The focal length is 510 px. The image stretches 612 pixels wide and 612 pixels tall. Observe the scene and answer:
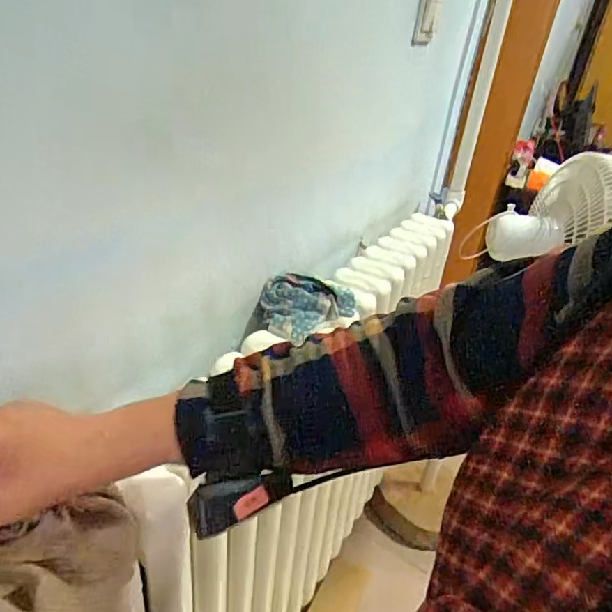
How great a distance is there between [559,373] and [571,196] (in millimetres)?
1027

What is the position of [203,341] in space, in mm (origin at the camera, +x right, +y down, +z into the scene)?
(-128, 45, 631)

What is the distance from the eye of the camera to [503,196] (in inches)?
87.80

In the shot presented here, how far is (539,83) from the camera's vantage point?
2358mm

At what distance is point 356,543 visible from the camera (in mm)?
1368

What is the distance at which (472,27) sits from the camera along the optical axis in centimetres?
125.2

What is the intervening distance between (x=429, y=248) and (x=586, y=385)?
2.477 ft

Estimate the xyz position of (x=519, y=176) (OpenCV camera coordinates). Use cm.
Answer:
(92.6, -56.1, 220.5)

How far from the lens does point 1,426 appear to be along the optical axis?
310 mm

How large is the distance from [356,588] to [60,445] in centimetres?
118.4

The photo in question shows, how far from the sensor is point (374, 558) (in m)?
1.348

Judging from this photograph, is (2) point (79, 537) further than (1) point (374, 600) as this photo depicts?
No

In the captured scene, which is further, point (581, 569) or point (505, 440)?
point (505, 440)

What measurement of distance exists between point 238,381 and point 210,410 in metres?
0.029

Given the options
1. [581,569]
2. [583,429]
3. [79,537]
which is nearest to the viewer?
[581,569]

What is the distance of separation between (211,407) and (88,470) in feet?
0.275

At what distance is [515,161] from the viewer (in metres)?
2.219

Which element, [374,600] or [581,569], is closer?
[581,569]

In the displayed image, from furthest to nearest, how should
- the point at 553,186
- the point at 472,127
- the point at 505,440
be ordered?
1. the point at 472,127
2. the point at 553,186
3. the point at 505,440

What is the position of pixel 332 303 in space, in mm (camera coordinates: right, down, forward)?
(37, -3, 695)

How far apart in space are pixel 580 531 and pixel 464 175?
1239 mm

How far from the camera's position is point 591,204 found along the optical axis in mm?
1067

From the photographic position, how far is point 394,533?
1.411 m
